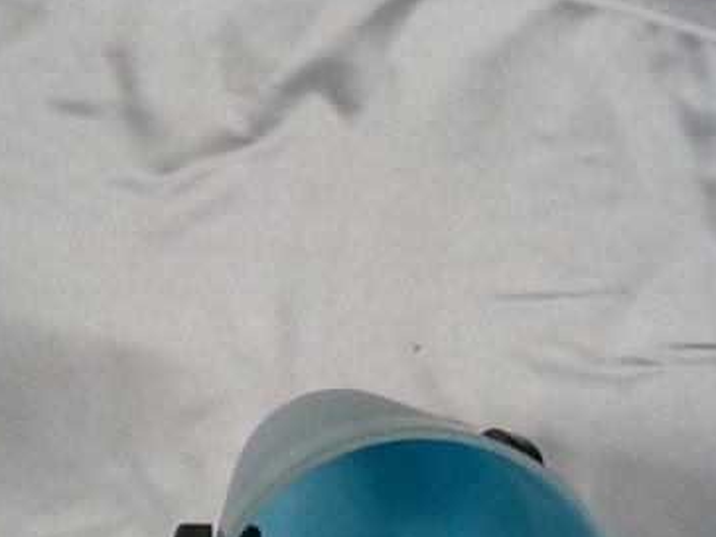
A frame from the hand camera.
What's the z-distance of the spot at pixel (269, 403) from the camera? Approximately 14.8 in.
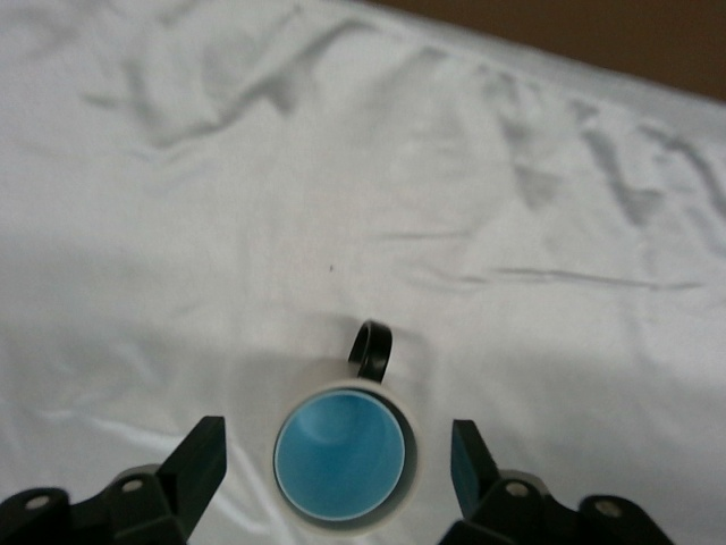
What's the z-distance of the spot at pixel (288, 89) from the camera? Approximately 13.0 in.
